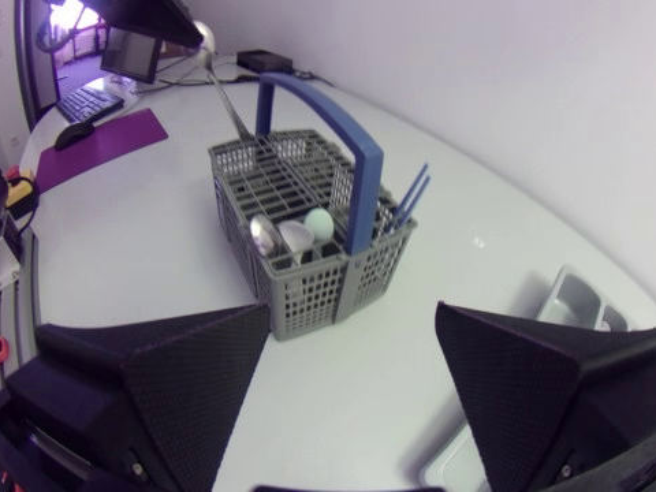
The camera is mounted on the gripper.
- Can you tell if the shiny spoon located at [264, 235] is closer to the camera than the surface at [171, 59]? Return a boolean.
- true
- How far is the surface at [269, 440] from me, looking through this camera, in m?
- roughly 0.240 m
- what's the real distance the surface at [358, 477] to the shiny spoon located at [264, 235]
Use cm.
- roughly 22.6 cm
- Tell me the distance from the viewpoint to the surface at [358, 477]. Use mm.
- roughly 221 mm
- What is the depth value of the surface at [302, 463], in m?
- roughly 0.227 m
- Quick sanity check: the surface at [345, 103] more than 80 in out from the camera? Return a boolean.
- false
